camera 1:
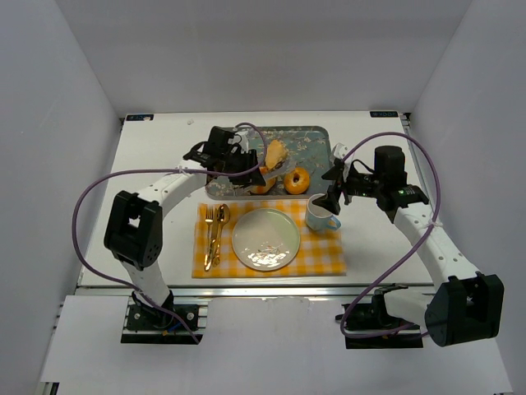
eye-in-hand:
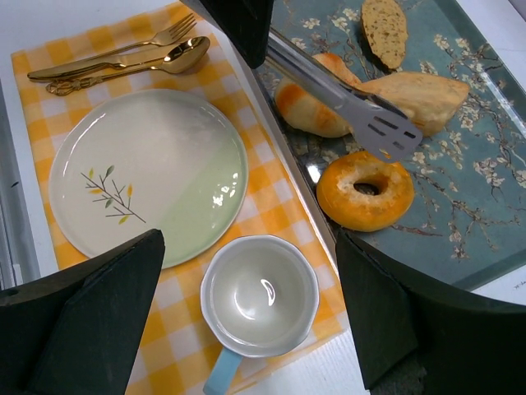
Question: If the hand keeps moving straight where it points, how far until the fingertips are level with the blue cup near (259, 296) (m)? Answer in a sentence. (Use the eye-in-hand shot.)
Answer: Along the tool axis, the blue cup near (259, 296) sits beyond the tool tip by 0.045 m.

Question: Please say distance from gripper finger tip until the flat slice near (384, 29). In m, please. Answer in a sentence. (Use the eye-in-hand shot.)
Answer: Distance from the claw tips to the flat slice near (384, 29) is estimated at 0.385 m.

